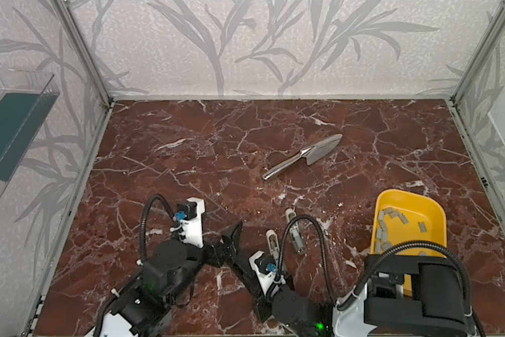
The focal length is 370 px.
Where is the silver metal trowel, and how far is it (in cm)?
(313, 152), 108.1 cm
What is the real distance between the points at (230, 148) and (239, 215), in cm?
22.0
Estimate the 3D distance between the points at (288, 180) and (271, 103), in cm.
30.1
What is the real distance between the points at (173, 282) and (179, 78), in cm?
74.2
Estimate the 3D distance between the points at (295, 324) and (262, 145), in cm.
56.0
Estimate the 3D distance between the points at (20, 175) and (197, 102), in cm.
54.2
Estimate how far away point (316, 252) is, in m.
0.913
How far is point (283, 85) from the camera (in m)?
1.246
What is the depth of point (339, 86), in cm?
125.4
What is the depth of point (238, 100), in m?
1.242
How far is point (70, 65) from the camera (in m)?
1.071
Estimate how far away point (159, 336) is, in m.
0.671
